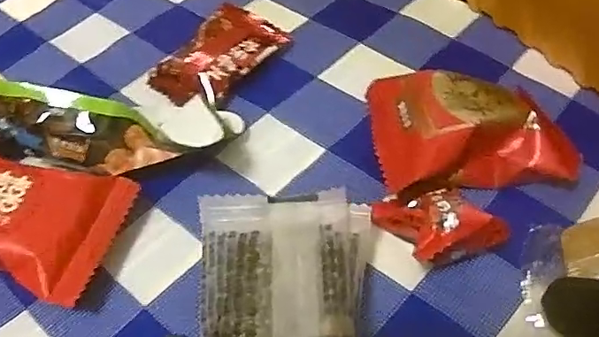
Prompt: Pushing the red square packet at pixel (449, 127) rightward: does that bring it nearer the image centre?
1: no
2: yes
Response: 1

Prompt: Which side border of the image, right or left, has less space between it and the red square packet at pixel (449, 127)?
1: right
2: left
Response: 1

